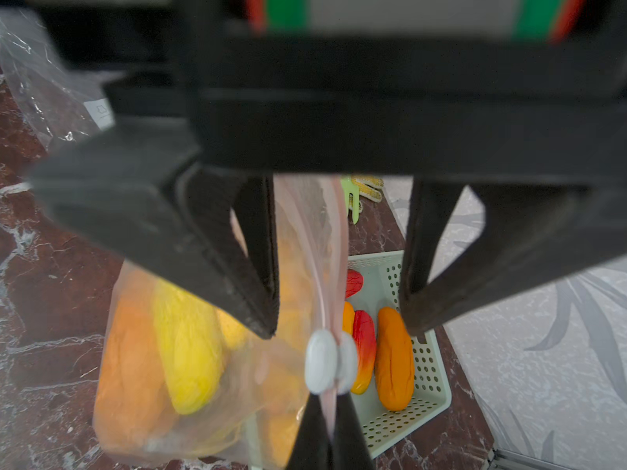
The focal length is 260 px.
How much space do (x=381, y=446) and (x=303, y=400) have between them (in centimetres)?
19.4

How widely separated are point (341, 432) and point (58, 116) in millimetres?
493

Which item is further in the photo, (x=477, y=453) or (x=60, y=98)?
(x=477, y=453)

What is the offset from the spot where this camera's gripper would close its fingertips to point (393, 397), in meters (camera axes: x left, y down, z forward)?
(-0.126, 0.196, 0.327)

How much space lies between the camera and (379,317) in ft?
1.610

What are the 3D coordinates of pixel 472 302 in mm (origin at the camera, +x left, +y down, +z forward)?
(-38, 15, 61)

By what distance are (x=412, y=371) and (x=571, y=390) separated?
0.317 m

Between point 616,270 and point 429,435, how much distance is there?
40.8cm

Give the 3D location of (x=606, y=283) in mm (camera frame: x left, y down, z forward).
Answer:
(-466, 71, 393)

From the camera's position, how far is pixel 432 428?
501mm

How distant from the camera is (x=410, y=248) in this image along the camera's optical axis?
0.299 feet

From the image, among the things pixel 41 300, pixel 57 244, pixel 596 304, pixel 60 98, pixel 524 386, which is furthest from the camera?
pixel 524 386

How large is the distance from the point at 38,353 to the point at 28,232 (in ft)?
0.414

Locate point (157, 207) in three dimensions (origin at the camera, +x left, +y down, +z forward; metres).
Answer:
(0.023, -0.004, 0.040)

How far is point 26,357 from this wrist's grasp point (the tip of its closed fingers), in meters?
0.363

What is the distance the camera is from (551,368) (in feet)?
1.581

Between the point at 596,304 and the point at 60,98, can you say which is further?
the point at 596,304

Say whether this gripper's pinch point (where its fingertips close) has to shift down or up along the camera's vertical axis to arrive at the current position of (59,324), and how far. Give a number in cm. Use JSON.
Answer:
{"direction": "down", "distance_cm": 4.1}

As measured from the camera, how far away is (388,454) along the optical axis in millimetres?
442

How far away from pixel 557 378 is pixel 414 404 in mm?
294

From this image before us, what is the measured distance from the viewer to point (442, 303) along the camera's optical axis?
0.068 meters

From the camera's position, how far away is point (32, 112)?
1.163 ft

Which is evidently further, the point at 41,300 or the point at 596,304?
the point at 596,304

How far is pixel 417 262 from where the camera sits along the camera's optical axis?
9.0 cm

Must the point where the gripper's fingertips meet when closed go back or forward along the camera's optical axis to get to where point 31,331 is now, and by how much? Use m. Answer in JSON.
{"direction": "forward", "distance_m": 0.200}

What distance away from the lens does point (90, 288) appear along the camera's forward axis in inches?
12.92

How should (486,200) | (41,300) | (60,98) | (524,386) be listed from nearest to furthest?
(486,200) < (41,300) < (60,98) < (524,386)
